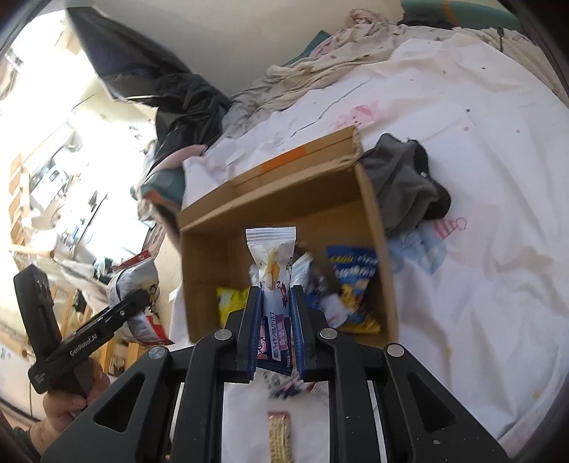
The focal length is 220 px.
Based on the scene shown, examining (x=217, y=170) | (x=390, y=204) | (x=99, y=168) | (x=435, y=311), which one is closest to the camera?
(x=435, y=311)

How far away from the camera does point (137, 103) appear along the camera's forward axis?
2.849 feet

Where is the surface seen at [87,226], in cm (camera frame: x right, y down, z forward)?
(-215.7, -12.1, 182.4)

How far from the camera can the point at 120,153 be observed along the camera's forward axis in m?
2.360

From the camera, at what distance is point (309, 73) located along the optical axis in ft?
2.222

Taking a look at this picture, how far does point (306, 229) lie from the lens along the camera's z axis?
1.037 ft

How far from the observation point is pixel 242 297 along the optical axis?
318mm

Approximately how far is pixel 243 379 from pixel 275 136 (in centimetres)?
68.8

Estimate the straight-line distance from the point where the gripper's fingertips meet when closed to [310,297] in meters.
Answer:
0.121

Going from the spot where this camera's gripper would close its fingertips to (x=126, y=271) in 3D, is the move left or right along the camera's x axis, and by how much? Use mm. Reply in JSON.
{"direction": "left", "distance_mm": 157}

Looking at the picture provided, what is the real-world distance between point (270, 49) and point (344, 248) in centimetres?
158.4

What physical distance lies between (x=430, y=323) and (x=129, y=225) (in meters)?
2.988

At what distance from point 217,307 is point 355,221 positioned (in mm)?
257

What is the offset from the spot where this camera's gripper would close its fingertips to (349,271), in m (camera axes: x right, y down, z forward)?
(0.083, 0.003, 0.108)

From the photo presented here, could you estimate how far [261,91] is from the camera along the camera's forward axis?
3.414ft

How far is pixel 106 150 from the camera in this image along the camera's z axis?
2.176 m

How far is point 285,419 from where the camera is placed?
220mm

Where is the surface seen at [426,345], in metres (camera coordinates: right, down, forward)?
(0.170, 0.122, 0.181)

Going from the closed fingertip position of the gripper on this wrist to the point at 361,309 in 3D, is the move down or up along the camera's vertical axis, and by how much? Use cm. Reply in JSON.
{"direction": "down", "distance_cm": 4.7}

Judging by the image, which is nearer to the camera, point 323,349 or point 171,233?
point 323,349

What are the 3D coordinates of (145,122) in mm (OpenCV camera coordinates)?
(-2144, -1886, 2786)

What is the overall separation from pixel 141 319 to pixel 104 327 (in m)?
0.053

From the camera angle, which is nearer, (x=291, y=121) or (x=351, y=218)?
(x=351, y=218)

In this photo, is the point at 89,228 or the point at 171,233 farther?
the point at 89,228

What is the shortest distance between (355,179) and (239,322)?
0.611ft

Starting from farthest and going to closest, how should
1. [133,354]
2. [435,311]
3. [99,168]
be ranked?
[99,168] > [133,354] > [435,311]

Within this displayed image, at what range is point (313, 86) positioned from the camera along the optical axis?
0.669 meters
